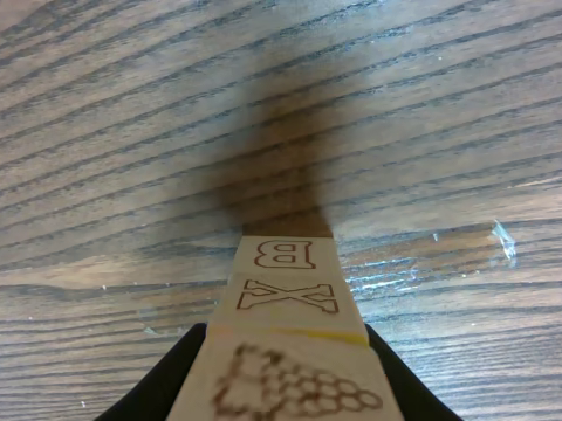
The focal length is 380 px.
- Depth order question: does the top cube at (288, 386) come after the tower at (288, 292) going away from the camera?
Options: No | Yes
- No
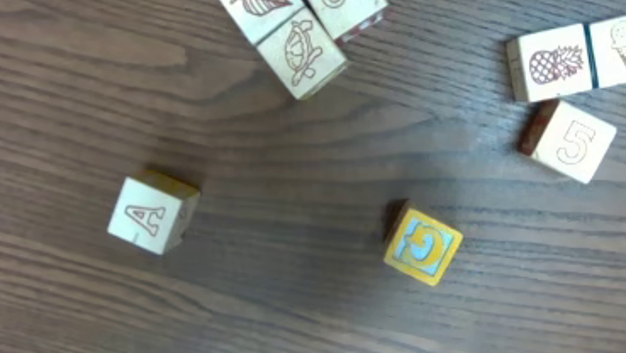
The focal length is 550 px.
- Depth order question: does the spot at pixel (462, 297) come after the spot at pixel (562, 165) going away from the camera?
Options: No | Yes
- Yes
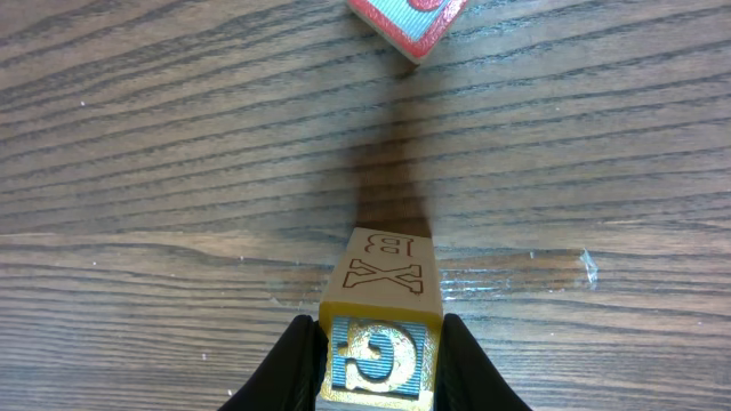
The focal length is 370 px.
- Depth order question: does the spot at pixel (634, 344) come after the tower at (383, 274) going away from the camera?
Options: No | Yes
- Yes
